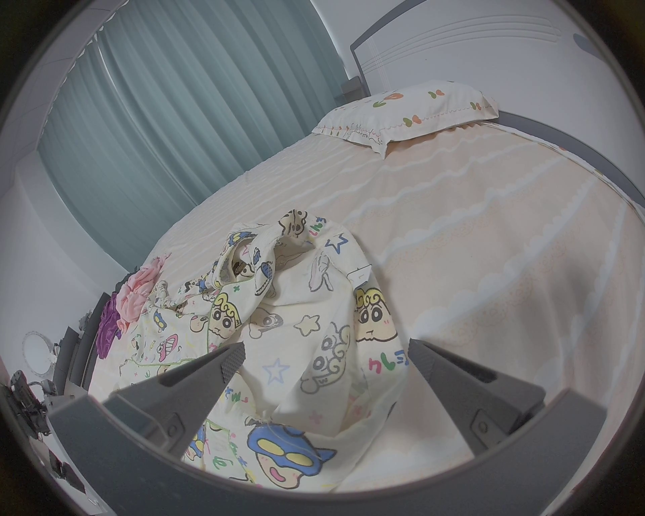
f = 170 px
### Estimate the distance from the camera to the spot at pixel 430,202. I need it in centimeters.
about 17.8 centimetres

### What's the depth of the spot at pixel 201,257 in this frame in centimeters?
about 35.9 centimetres

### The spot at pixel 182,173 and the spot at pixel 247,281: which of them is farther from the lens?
the spot at pixel 182,173

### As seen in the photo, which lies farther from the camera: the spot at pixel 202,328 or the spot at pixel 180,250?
the spot at pixel 180,250

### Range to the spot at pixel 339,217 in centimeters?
about 22.8 centimetres

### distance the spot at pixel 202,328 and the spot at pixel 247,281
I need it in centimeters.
about 8.6 centimetres

